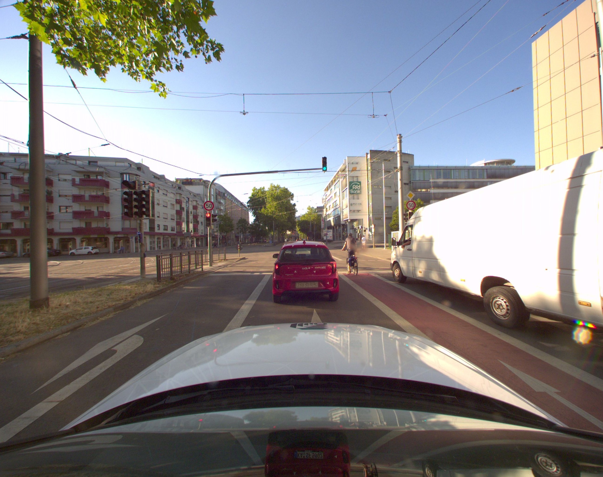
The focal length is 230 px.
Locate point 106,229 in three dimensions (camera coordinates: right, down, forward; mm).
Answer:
(-35126, -1276, 39775)

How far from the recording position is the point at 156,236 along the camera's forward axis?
162 ft

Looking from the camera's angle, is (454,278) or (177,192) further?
(177,192)

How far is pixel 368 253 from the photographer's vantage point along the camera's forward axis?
20575 millimetres

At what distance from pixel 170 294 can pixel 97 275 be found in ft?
27.6

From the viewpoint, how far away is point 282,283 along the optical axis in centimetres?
517

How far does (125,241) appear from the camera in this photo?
44.5m

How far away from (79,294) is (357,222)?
2561 inches

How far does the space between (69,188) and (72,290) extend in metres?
48.0

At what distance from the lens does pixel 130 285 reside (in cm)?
760

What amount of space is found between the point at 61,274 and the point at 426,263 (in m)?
18.1

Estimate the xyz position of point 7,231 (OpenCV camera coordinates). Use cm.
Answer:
(-4997, -98, 3780)

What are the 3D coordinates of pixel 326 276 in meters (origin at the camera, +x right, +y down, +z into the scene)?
(0.48, 0.89, 5.21)

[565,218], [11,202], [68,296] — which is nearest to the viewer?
[565,218]

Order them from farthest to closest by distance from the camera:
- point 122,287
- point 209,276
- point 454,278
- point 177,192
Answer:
point 177,192 > point 209,276 > point 122,287 > point 454,278

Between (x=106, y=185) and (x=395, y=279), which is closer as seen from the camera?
(x=395, y=279)

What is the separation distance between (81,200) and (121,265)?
33453 millimetres

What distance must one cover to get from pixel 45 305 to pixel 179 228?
6070cm

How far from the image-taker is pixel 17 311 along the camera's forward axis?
15.1 ft

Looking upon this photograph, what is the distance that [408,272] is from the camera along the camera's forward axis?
282 inches

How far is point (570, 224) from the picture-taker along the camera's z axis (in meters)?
2.93

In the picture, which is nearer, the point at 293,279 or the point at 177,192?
the point at 293,279

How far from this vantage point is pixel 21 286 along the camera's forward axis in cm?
917
